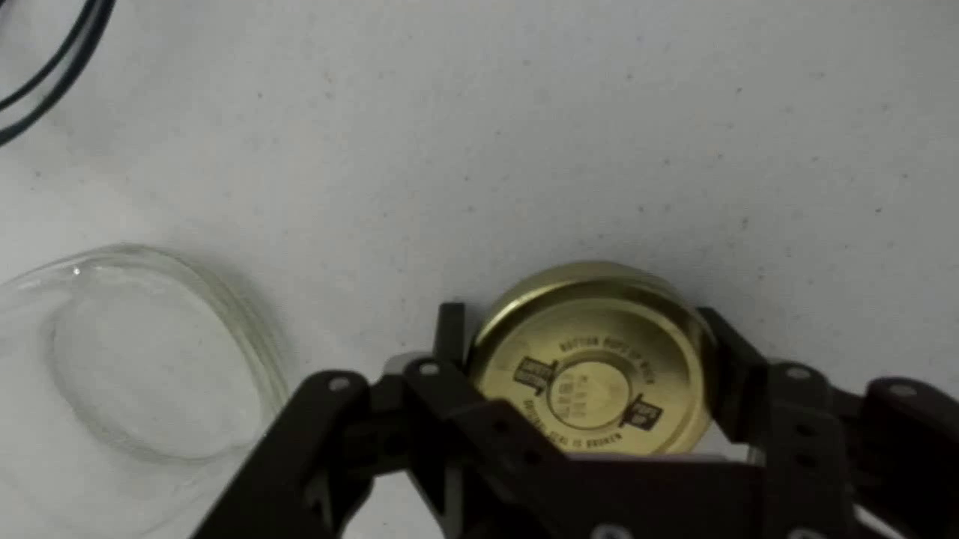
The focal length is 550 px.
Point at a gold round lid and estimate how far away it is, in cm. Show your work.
Pixel: (591, 373)
Edges: (478, 352), (705, 362)
Size in pixels = sqrt((705 - 478)^2 + (362 - 352)^2) = 227 px
Physical size: about 5.6 cm
Distance from the camera = focal length * physical size / size in pixels = 550 * 5.6 / 227 = 13.6 cm
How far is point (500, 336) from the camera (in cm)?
13.5
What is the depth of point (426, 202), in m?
0.16
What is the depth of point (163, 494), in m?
0.19
